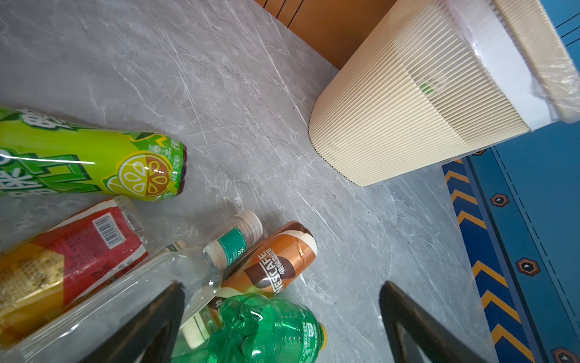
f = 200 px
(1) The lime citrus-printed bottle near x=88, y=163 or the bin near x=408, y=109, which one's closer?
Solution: lime citrus-printed bottle
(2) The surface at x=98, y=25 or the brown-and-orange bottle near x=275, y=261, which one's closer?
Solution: brown-and-orange bottle near x=275, y=261
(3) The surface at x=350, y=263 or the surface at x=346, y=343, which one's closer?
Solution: surface at x=346, y=343
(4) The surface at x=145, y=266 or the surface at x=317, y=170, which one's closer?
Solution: surface at x=145, y=266
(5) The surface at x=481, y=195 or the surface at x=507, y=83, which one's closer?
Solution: surface at x=507, y=83
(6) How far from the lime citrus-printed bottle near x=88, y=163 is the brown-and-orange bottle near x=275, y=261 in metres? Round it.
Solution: 0.19
